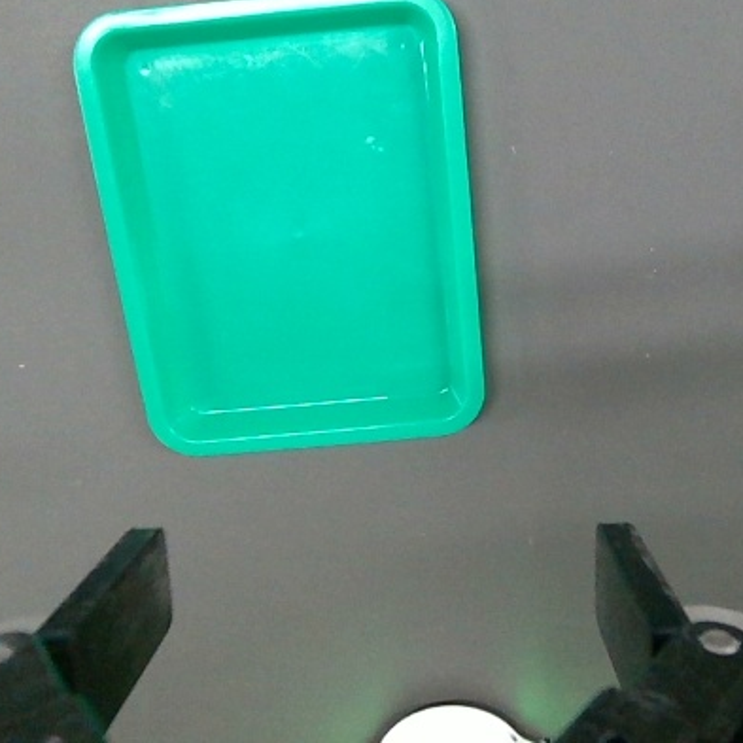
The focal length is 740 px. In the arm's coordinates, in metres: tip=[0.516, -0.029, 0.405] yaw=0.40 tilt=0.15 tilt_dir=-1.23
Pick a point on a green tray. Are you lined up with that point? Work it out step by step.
Green tray: at (280, 152)
Where the gripper would land: (422, 252)
Error right in the image: about -0.104 m
Error up in the image: about 0.078 m
Image right, in the arm's axes = (cos(yaw), sin(yaw)) = (cos(0.40), sin(0.40)) = (0.921, 0.389)
Image up, in the arm's axes = (-sin(yaw), cos(yaw)) = (-0.389, 0.921)
Move = error right * image right + error up * image up = -0.104 * (0.921, 0.389) + 0.078 * (-0.389, 0.921) = (-0.126, 0.031) m
Target = tip + move = (0.516, -0.029) + (-0.126, 0.031) = (0.390, 0.002) m
Length of the move = sqrt((-0.126)^2 + 0.031^2) = 0.130 m
Lined up (within 0.02 m)? 0.130 >= 0.02, so no
